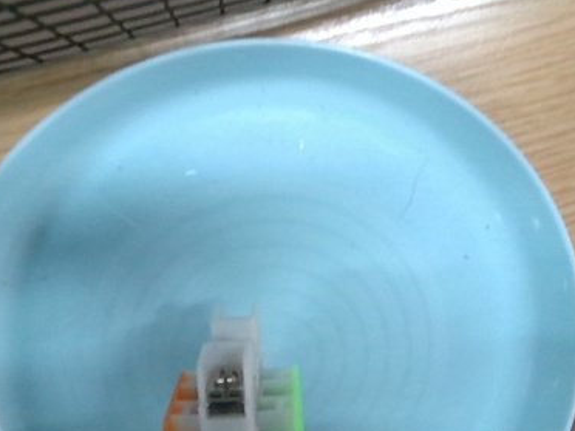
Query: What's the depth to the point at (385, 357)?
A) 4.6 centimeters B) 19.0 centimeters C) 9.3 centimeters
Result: B) 19.0 centimeters
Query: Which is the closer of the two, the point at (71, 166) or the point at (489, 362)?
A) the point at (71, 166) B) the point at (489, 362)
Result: A) the point at (71, 166)
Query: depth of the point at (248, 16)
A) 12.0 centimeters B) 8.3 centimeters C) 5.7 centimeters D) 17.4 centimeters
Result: D) 17.4 centimeters
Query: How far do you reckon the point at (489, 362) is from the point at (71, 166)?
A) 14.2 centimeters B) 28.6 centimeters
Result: A) 14.2 centimeters
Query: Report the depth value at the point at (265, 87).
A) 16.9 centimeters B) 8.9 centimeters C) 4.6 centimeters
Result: A) 16.9 centimeters
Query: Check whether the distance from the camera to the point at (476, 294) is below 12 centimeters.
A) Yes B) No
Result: B) No
